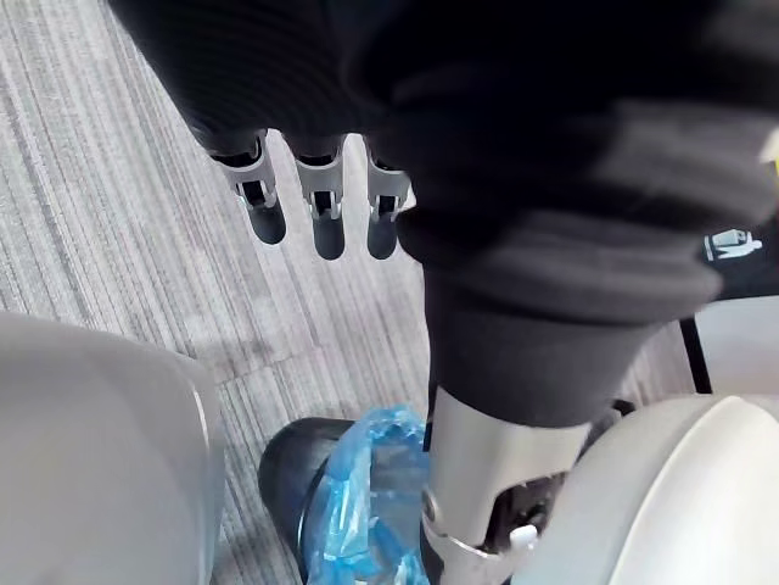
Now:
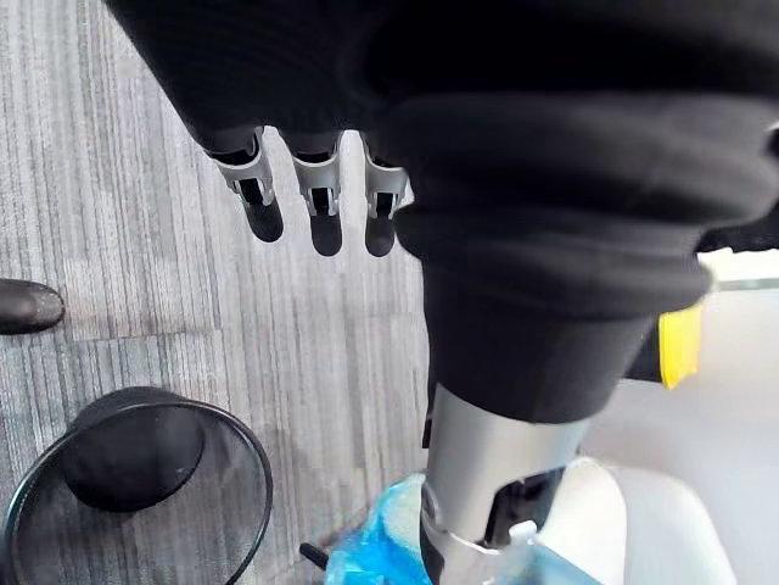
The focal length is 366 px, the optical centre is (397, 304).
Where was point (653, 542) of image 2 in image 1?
out of view
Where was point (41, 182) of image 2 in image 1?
[148, 257]
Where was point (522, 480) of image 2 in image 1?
on the gripper
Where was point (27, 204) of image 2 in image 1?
[143, 279]
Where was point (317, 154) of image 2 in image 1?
on the gripper
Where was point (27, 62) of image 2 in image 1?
[107, 156]
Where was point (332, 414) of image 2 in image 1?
hidden
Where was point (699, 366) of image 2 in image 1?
out of view
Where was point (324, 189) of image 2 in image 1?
on the gripper
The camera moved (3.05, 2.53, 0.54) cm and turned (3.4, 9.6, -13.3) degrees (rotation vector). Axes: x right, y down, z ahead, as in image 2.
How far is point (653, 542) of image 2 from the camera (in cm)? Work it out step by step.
Same point in image 1: out of view, so can't triangulate
Depth ~ 74.9 cm
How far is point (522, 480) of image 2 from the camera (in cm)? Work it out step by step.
Same point in image 1: it moves with the camera, so can't triangulate
Depth ~ 7.5 cm
